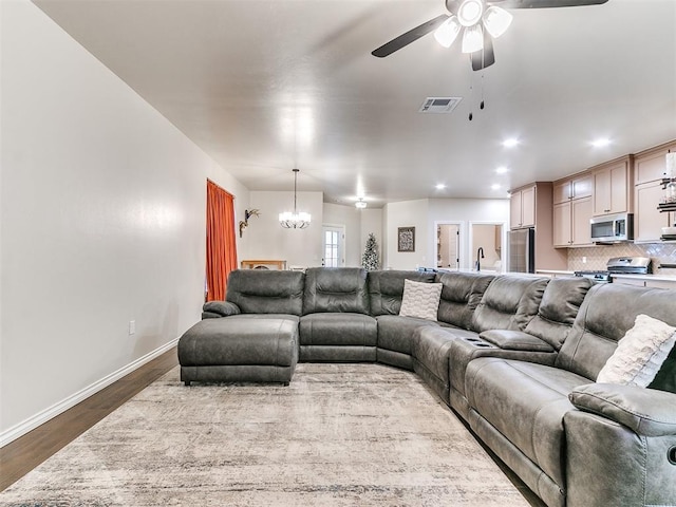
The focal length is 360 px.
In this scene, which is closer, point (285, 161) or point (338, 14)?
point (338, 14)

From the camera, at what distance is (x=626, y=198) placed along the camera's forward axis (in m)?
5.36

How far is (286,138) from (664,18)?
3.70m

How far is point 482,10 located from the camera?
6.21 ft

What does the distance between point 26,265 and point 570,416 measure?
305 cm

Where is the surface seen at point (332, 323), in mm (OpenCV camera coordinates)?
(-61, 742, 3775)

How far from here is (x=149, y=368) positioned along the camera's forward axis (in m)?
3.57

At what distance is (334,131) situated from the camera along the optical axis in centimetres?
446

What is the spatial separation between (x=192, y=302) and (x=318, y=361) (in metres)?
2.33

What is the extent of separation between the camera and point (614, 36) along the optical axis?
98.3 inches

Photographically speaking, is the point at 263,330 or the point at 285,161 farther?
the point at 285,161

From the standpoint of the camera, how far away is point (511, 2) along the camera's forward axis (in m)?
1.84

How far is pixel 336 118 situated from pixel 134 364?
3.32 metres

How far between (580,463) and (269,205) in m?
7.99

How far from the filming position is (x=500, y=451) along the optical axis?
1868 mm

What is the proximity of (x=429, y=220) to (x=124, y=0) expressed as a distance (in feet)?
27.2

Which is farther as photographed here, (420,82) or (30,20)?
(420,82)

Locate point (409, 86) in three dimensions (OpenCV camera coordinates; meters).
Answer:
(0.65, -1.53, 3.27)

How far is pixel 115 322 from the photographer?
10.5 ft

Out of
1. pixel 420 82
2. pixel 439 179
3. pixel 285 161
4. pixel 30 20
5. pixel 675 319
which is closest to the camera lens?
pixel 675 319

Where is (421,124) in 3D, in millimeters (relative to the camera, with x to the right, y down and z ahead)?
(995, -1533, 4234)

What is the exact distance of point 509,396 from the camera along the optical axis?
179 cm

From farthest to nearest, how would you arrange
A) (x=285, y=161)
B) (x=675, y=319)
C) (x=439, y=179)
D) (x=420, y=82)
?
1. (x=439, y=179)
2. (x=285, y=161)
3. (x=420, y=82)
4. (x=675, y=319)
